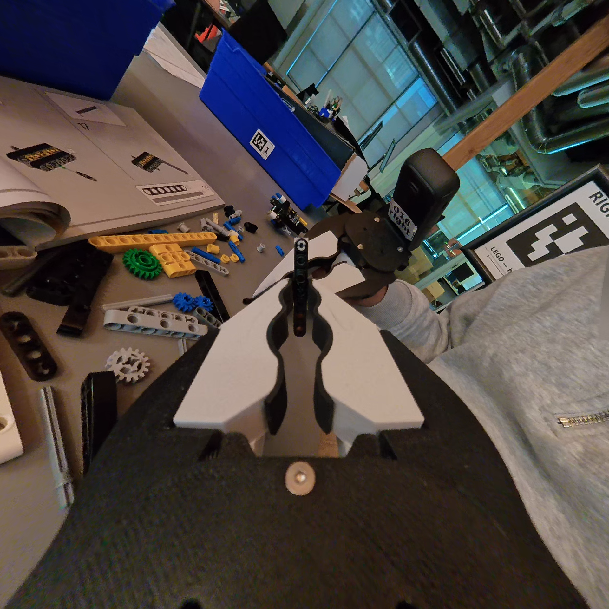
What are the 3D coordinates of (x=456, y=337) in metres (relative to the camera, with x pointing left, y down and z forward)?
(-0.211, 0.045, 0.356)

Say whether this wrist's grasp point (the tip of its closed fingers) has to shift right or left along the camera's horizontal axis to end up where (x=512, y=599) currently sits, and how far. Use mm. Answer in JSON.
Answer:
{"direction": "right", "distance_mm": 30}

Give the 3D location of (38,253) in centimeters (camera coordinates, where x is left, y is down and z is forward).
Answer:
(12.8, -2.5, 12.3)

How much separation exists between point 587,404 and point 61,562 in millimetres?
284

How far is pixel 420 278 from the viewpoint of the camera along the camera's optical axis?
4446mm

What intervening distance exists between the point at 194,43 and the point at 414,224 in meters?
2.728

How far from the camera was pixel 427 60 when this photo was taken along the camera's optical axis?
4.355 m

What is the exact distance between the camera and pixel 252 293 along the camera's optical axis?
0.771ft

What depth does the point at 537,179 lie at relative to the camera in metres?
3.428

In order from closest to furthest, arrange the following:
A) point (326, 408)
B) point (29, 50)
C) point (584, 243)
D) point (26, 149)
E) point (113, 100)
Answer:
point (326, 408), point (26, 149), point (29, 50), point (113, 100), point (584, 243)

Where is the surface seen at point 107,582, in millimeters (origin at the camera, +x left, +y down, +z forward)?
(30, 42, 38)

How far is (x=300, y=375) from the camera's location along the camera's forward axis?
0.718 feet

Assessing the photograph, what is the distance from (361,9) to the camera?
463.7 cm

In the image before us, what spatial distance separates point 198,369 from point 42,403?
2.73 inches

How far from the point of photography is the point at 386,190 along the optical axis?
4.875 meters

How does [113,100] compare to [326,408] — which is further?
[113,100]

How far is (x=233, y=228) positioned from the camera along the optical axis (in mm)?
269

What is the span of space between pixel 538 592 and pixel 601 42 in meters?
3.456

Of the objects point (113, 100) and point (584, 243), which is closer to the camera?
point (113, 100)

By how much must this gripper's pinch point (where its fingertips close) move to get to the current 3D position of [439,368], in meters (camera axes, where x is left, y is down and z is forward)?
(-0.161, 0.091, 0.153)

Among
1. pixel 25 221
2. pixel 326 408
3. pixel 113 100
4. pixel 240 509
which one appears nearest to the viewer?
pixel 240 509

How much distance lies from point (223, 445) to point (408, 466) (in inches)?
1.63

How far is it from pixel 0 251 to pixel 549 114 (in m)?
4.556

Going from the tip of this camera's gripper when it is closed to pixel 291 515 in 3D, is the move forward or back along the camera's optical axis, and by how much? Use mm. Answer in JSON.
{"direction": "back", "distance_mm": 107}

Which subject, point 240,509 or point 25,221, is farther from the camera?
point 25,221

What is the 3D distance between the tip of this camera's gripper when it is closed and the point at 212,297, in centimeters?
7.5

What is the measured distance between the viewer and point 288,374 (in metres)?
0.208
